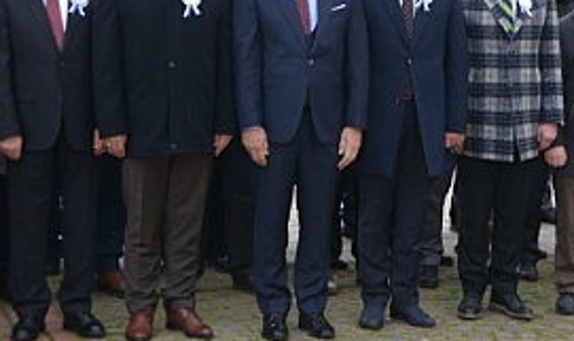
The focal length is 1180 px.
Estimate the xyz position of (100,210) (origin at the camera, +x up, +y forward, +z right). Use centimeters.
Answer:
(-26, 802, -122)

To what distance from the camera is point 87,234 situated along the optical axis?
6940mm

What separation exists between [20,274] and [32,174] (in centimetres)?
56

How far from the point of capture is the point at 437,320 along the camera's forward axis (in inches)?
289

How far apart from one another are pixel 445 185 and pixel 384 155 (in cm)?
91

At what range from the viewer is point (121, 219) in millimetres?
8085

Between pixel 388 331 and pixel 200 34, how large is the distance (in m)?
2.07

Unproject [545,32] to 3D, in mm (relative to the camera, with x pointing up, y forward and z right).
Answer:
(848, 7164, 1594)

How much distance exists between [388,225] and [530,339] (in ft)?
3.71

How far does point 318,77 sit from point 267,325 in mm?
1450

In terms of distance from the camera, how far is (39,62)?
666 centimetres

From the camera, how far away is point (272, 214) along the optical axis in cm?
693

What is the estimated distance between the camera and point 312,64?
22.0 ft

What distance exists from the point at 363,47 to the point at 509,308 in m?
1.95

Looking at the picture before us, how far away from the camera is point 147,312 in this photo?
6.91 meters

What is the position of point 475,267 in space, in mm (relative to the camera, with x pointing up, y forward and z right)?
(-622, 7493, 1197)

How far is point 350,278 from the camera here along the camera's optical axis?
28.2 feet

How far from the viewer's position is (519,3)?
281 inches
